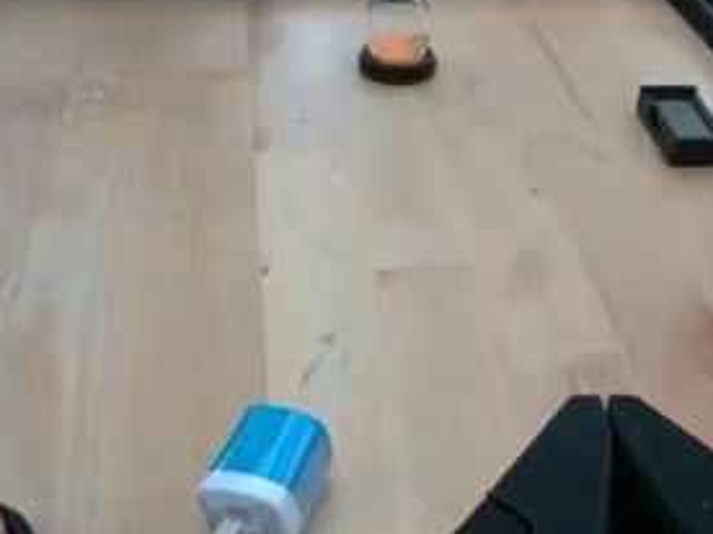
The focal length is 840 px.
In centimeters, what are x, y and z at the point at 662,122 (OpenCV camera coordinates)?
(16.9, -8.1, 44.2)

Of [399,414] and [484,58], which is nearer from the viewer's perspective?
[399,414]

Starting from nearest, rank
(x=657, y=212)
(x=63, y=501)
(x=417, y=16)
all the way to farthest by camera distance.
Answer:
(x=63, y=501), (x=657, y=212), (x=417, y=16)

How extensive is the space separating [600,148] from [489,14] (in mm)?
177

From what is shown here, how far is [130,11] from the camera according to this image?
1.878 ft

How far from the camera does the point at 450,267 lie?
0.370 meters

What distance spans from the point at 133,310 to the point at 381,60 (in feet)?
0.736

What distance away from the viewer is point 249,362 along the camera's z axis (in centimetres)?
33.0

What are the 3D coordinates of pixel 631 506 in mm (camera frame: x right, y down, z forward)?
(28, 24, 80)

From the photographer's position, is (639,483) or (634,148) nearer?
(639,483)

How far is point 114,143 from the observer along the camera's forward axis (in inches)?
17.73

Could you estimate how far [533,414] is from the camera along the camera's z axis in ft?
0.996

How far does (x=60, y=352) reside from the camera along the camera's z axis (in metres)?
0.338

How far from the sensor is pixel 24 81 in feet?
1.637

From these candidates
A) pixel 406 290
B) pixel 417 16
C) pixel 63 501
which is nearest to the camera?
pixel 63 501

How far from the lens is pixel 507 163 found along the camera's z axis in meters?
0.434

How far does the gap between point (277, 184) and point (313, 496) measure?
0.623 ft

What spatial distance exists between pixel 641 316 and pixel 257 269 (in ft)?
0.544

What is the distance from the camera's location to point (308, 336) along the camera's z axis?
13.35 inches

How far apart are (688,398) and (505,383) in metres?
0.072

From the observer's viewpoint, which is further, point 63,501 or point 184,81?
point 184,81

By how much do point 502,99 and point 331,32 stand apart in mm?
131

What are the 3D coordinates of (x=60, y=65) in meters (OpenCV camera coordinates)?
(-0.162, -0.113, 0.512)
